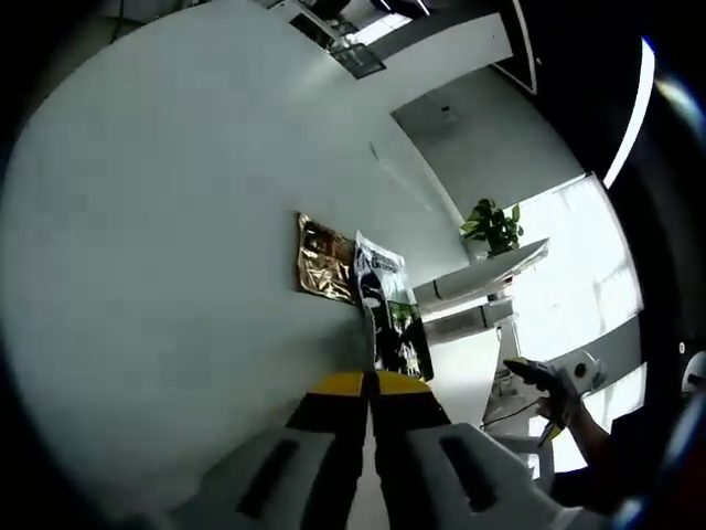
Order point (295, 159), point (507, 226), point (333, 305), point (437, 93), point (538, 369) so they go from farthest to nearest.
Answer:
point (437, 93)
point (507, 226)
point (538, 369)
point (295, 159)
point (333, 305)

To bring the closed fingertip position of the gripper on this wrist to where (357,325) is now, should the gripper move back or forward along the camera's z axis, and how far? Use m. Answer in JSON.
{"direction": "forward", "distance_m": 0.056}

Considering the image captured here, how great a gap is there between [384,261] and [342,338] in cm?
11.3

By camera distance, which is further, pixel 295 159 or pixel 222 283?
pixel 295 159

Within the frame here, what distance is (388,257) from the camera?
26.2 cm

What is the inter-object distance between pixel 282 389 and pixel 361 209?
0.205 metres

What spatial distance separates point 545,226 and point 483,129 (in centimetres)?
149.8

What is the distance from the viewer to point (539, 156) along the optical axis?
76.71 inches

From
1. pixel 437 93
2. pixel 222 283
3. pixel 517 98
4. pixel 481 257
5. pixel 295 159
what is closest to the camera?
pixel 222 283

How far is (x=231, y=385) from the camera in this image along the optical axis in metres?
0.086

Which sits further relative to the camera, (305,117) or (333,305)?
(305,117)

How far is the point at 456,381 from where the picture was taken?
0.324 m

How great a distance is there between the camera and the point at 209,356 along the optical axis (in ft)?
0.277

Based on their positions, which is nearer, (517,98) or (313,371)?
(313,371)

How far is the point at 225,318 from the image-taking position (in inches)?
3.88

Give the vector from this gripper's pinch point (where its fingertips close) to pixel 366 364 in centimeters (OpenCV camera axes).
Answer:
(1.0, 2.7, 4.4)

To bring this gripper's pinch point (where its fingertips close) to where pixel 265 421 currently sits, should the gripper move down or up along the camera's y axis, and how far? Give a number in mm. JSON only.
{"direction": "down", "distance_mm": 28}

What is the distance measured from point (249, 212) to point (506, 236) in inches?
44.25

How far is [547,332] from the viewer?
1.780 metres

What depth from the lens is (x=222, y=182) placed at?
122mm

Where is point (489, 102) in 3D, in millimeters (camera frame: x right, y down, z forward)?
(1890, -2335, 2323)

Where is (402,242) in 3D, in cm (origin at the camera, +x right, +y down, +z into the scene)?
(6.4, -3.3, 32.8)

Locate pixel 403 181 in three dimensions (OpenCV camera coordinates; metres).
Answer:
(0.101, -0.185, 0.486)

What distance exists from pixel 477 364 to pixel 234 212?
598 mm

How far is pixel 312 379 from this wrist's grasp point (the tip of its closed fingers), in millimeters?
30

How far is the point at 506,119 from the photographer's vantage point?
218.8 cm

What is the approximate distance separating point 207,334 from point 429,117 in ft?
12.113
